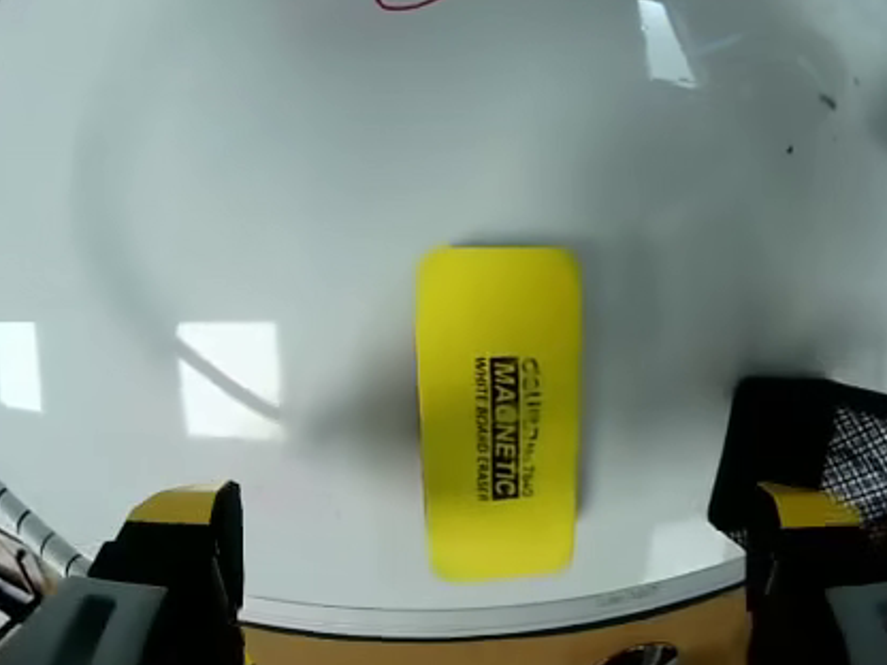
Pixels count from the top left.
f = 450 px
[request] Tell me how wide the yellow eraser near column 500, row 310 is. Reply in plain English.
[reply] 48 millimetres, roughly.
